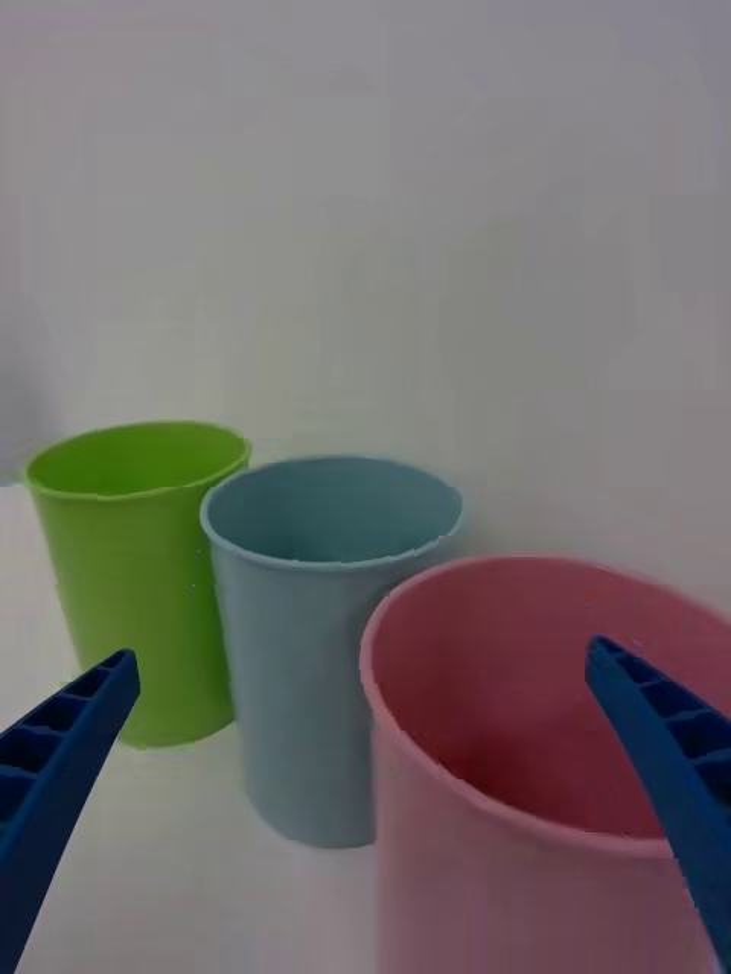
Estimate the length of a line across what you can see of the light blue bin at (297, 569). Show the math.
Physical size ≈ 25.4 cm
Opposite edges: (252, 800), (347, 457)
Size in the image = sqrt((347 - 252)^2 + (800 - 457)^2) = 356 px
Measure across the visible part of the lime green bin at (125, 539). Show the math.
Physical size ≈ 26.5 cm
Opposite edges: (137, 425), (137, 746)
Size in the image = 746 - 425 = 321 px
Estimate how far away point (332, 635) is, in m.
0.32
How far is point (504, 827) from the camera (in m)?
0.17
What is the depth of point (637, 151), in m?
0.30
